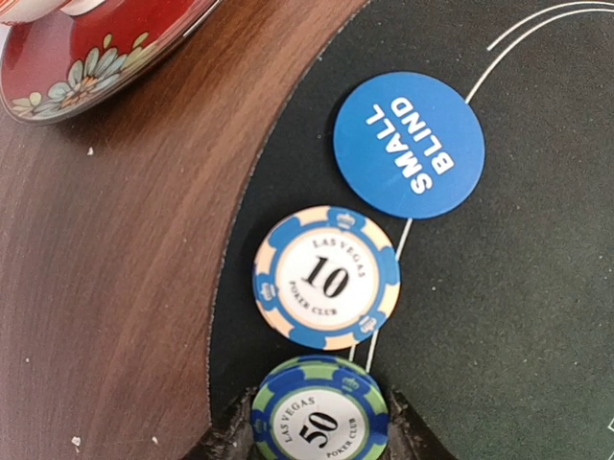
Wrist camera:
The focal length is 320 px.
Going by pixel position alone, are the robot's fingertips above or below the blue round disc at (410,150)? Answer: below
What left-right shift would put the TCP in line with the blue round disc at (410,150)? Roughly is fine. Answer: 1 in to the right
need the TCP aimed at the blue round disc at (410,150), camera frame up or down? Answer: up
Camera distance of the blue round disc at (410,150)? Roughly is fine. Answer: ~4 in
